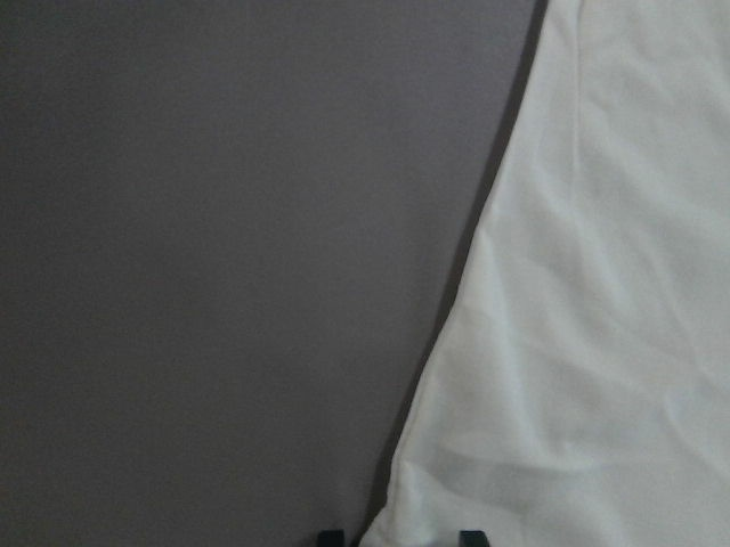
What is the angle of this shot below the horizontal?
80 deg.
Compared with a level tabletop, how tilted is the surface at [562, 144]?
0 deg.
